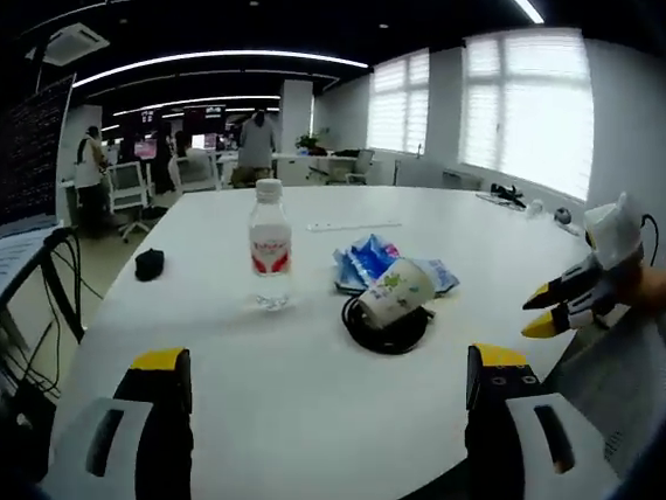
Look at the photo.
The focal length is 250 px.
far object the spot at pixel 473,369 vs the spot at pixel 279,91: spot at pixel 279,91
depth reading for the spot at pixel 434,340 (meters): 0.29
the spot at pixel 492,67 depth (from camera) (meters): 1.79
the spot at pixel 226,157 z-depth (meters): 3.14
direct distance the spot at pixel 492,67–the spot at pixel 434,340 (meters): 3.16
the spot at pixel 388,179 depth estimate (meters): 3.58
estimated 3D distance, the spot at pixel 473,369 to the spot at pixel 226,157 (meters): 3.71
